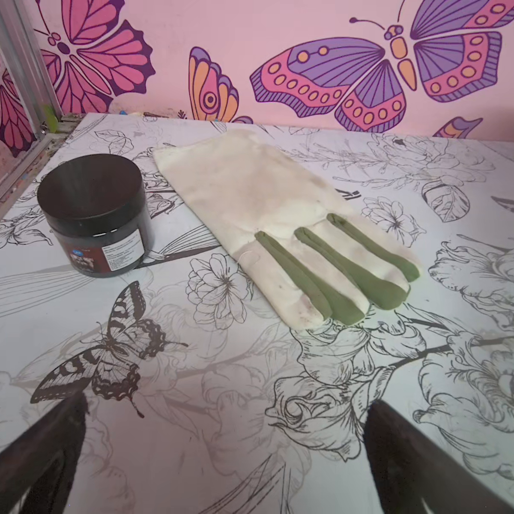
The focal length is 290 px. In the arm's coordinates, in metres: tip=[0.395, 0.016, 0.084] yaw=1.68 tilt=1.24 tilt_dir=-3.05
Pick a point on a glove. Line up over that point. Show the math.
Glove: pixel (323, 263)
Where the gripper would land: (220, 464)
Error right in the picture: about 0.078 m
Error up in the picture: about 0.119 m
Picture right, in the arm's axes = (cos(yaw), sin(yaw)) = (cos(1.68), sin(1.68)) = (-0.109, 0.994)
Picture up, in the arm's axes = (-sin(yaw), cos(yaw)) = (-0.994, -0.109)
Move = error right * picture right + error up * picture up = 0.078 * (-0.109, 0.994) + 0.119 * (-0.994, -0.109) = (-0.127, 0.065) m
New position = tip + move = (0.395, 0.016) + (-0.127, 0.065) = (0.268, 0.081) m
Distance to move = sqrt((-0.127)^2 + 0.065^2) = 0.143 m
Lined up to begin with (within 0.02 m)? 0.143 >= 0.02, so no
